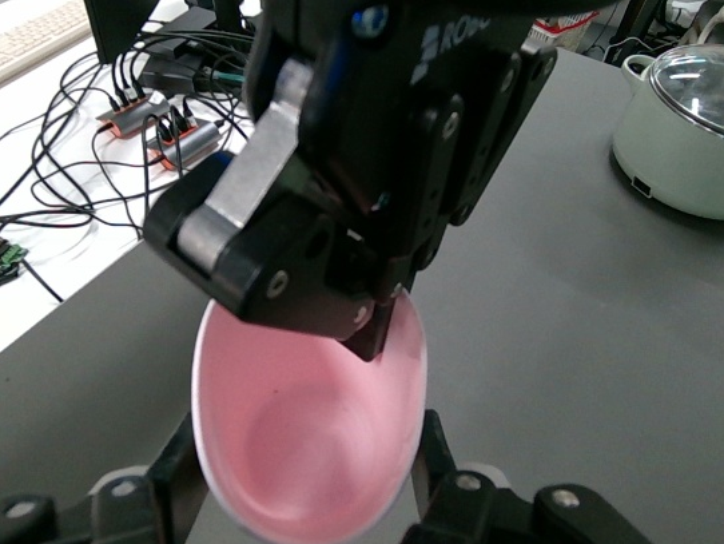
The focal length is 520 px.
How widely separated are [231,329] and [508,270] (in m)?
0.545

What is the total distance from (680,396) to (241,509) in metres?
0.577

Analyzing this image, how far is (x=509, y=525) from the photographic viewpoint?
0.354 ft

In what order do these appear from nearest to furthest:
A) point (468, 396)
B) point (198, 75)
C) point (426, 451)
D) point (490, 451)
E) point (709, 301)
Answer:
point (426, 451), point (490, 451), point (468, 396), point (709, 301), point (198, 75)

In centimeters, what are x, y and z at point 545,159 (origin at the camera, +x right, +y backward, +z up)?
(28.0, -79.6, 17.2)

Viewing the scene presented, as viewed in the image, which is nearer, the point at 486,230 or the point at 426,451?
the point at 426,451

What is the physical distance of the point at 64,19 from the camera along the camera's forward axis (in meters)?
0.941

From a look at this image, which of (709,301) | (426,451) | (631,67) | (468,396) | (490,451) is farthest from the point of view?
(631,67)

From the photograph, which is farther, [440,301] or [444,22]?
[440,301]

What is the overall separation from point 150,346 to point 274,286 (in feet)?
1.654

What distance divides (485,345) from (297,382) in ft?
1.400

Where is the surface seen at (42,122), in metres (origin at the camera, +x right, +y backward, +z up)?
(-0.500, -0.782, 0.234)

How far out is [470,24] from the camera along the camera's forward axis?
0.102 metres

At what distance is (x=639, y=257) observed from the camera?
2.246 ft

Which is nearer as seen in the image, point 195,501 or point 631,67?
point 195,501

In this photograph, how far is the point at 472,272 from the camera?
25.52 inches

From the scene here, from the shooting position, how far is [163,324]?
1.878 ft

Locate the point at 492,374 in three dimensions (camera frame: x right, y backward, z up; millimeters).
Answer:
(140, -563, -110)

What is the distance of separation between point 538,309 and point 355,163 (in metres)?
0.565

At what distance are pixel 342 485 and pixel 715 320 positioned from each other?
0.623 m

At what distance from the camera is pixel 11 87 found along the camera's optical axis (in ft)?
2.724

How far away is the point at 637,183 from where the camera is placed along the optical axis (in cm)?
75.4

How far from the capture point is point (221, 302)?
102 millimetres
